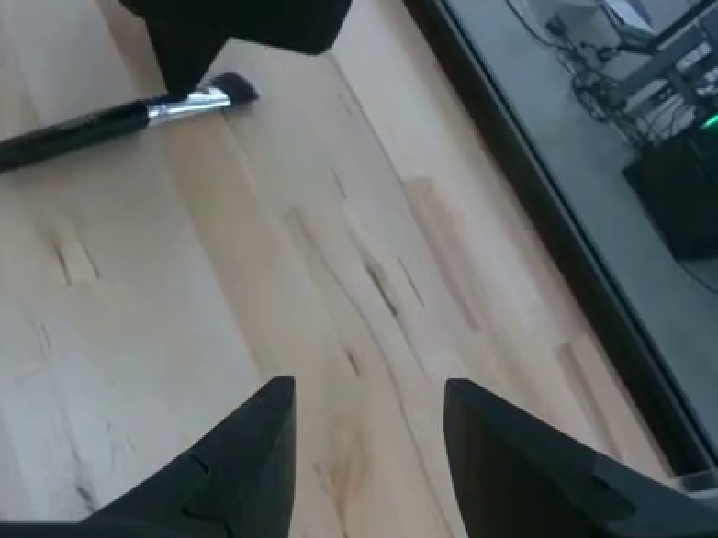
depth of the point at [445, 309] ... 30.3 centimeters.
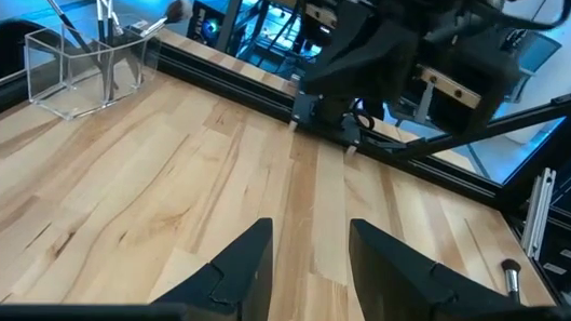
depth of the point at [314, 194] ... 46.5 centimeters.
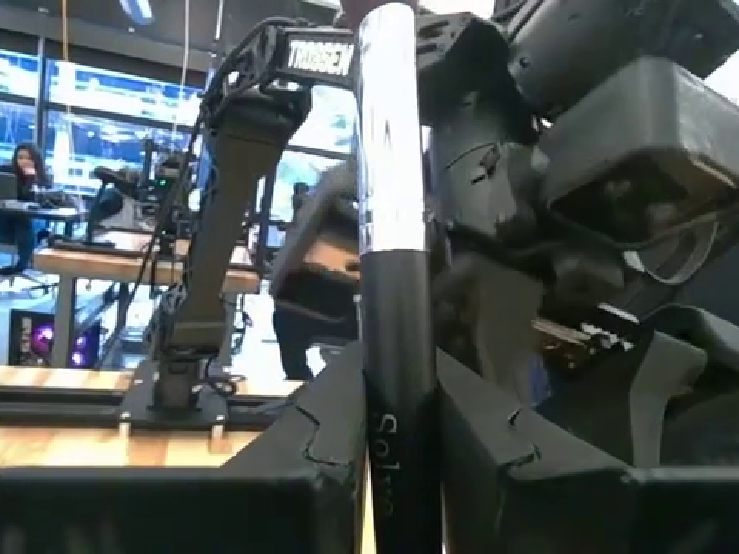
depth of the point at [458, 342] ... 15.3 centimeters.
